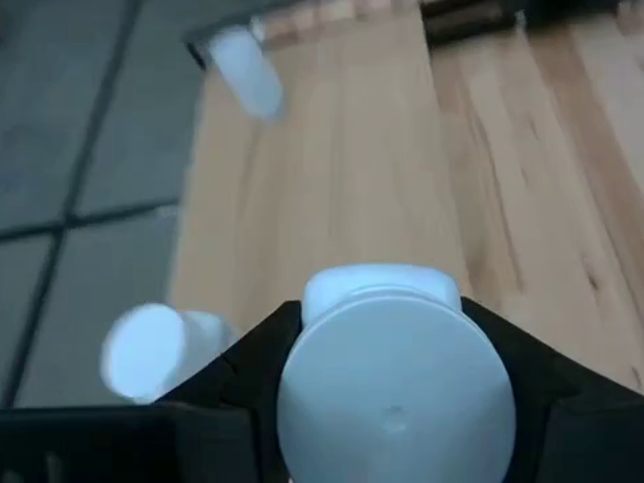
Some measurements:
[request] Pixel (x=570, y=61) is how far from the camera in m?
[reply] Roughly 0.456 m.
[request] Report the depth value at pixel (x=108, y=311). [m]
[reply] Approximately 1.596 m.
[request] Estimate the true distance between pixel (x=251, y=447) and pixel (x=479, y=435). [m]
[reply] ~0.036 m
